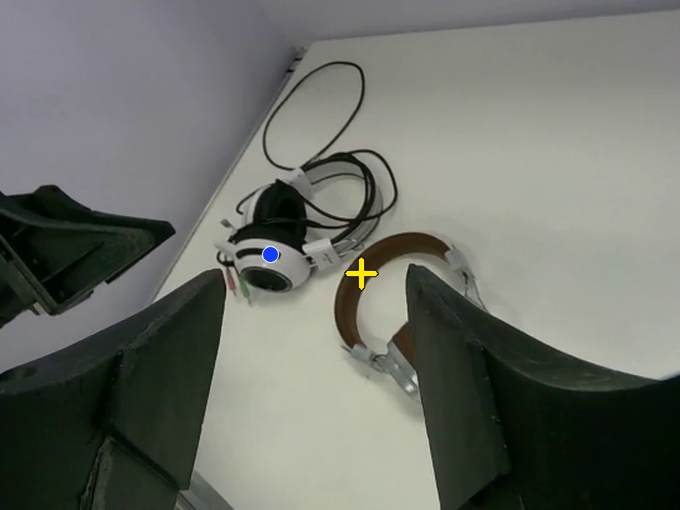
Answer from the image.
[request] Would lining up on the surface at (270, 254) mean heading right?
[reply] Nope
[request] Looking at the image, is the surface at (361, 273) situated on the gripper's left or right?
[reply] Right
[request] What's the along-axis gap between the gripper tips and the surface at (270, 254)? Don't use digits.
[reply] Twenty-six centimetres
